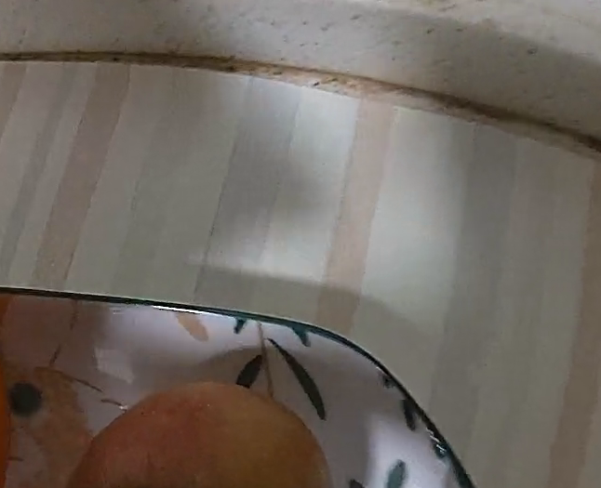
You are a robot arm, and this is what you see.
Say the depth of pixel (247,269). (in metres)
0.181m.
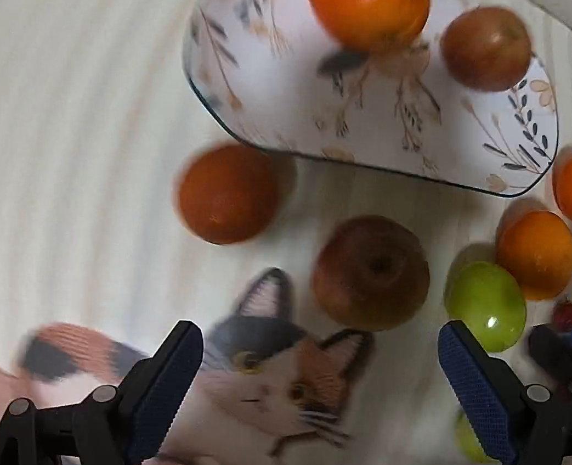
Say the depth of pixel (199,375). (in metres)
0.205m.
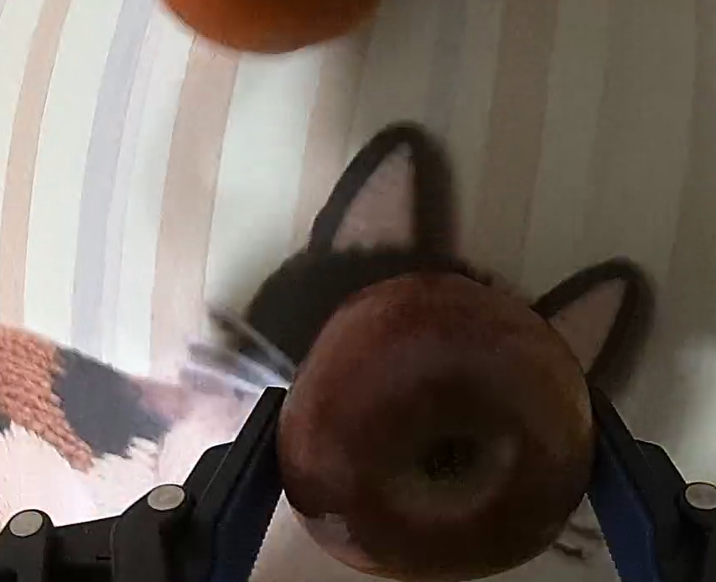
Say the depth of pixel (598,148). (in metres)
0.120m.
